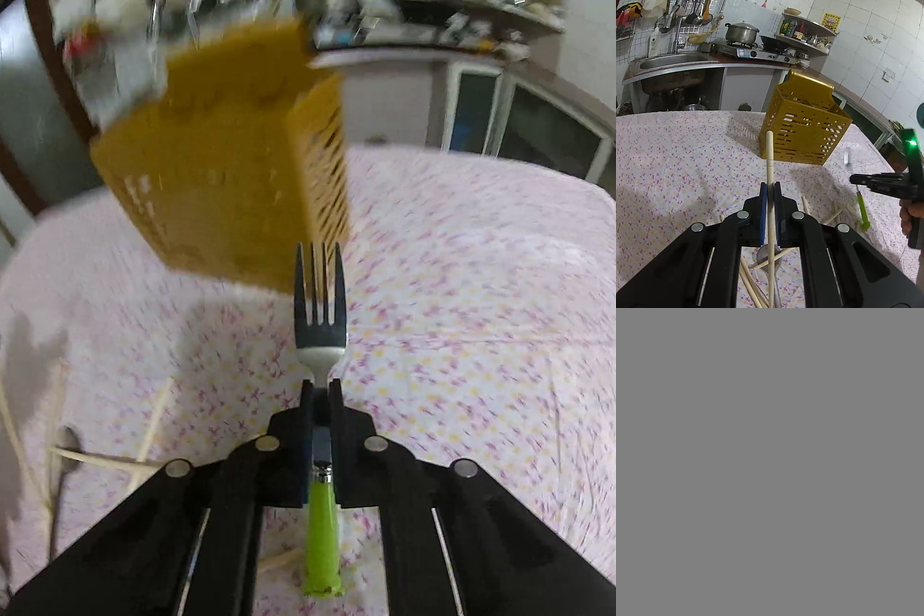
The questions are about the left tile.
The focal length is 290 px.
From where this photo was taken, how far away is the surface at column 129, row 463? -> From where the picture was taken, the surface at column 129, row 463 is about 146 mm away.
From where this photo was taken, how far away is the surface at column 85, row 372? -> From where the picture was taken, the surface at column 85, row 372 is about 186 mm away.
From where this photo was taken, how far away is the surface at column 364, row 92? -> From where the picture was taken, the surface at column 364, row 92 is about 800 mm away.
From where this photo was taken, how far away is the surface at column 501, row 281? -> From where the picture was taken, the surface at column 501, row 281 is about 171 mm away.
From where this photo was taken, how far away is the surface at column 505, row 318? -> From where the picture was taken, the surface at column 505, row 318 is about 158 mm away.
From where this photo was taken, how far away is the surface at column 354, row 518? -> From where the picture was taken, the surface at column 354, row 518 is about 117 mm away.
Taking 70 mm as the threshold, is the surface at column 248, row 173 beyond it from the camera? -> yes
